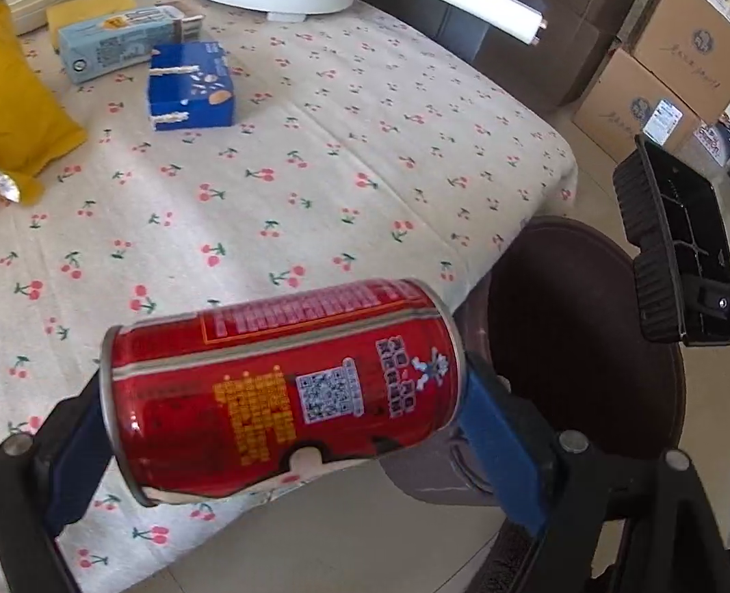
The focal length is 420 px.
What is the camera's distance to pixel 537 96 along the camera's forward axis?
835 millimetres

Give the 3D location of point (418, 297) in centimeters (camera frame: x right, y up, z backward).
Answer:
(1.4, 0.0, -11.1)

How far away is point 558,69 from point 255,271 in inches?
36.28

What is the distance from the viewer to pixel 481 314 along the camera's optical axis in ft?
0.90

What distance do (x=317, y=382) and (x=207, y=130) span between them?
8.82 inches

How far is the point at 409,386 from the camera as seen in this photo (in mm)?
99

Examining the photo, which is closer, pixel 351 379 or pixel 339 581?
pixel 351 379

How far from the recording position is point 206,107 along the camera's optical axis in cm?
23.6

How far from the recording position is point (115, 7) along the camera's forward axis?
10.28 inches

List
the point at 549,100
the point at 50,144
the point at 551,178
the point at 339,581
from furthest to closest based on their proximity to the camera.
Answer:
the point at 549,100 > the point at 339,581 > the point at 551,178 > the point at 50,144

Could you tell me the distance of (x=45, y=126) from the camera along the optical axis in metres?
0.19

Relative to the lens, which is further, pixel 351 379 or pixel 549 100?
pixel 549 100

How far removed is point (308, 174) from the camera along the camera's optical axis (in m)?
0.25

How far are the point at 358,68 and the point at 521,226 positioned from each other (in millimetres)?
202

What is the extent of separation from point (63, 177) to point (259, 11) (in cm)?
30.2

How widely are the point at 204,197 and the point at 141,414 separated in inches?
6.72

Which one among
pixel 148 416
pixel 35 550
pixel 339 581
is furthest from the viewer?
pixel 339 581

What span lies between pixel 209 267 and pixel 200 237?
0.77 inches

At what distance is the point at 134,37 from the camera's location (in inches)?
9.52

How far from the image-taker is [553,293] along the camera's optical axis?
1.400ft

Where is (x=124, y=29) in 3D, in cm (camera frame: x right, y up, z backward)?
(-17.9, 20.4, -23.5)

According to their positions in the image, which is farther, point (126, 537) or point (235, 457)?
point (126, 537)

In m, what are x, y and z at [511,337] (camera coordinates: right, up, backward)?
(0.186, -0.055, -0.509)
